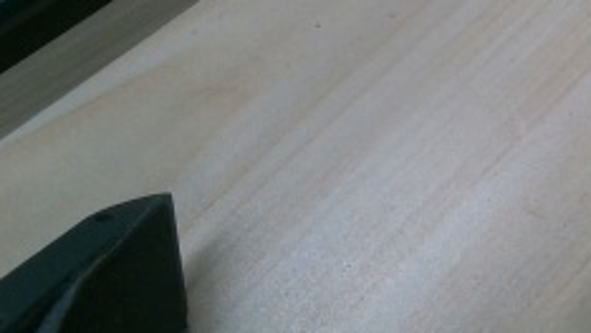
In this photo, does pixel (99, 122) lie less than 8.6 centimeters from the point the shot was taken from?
no
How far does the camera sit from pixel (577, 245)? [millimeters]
117 millimeters
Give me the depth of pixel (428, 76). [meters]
0.148 meters
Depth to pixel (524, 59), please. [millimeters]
145 millimeters
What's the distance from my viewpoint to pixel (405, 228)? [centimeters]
12.8 centimeters
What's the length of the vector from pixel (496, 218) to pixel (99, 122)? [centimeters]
10.8 centimeters
